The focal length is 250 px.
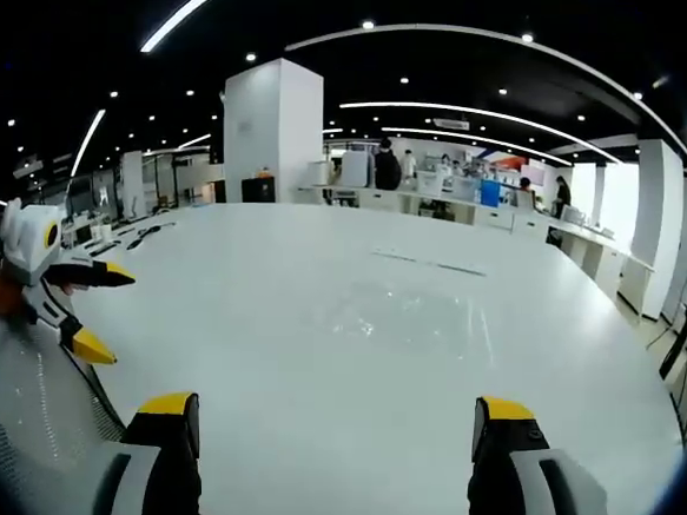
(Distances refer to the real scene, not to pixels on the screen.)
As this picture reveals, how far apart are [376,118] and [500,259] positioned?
245.09 inches

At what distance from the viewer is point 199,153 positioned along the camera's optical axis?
5.63m

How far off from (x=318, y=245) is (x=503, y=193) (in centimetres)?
345.5

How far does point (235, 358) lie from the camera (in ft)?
0.83

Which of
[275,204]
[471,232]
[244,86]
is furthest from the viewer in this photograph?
[244,86]

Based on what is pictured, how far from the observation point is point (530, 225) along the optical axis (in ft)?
6.32

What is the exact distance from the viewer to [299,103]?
263.1cm

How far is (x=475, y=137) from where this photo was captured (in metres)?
5.42

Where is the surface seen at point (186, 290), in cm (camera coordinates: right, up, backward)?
(-29.8, -5.7, -40.4)

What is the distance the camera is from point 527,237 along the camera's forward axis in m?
1.95

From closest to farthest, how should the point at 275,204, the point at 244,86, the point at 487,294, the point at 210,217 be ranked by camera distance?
the point at 487,294 < the point at 210,217 < the point at 275,204 < the point at 244,86

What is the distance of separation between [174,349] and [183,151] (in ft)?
23.61

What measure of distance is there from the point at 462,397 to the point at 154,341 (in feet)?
1.29

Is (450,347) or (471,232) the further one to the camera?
(471,232)

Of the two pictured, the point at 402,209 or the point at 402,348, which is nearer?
the point at 402,348

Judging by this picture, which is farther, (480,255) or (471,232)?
(471,232)

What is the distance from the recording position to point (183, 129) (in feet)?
15.20

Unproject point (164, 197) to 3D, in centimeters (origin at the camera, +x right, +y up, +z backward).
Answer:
(-458.4, 167.9, -510.9)

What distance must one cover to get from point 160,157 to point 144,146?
2.122 feet

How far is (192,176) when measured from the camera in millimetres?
5374

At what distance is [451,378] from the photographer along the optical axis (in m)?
0.23

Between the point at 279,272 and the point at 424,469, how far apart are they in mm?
427

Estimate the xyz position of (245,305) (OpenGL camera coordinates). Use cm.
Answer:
(-15.5, -7.5, -36.7)
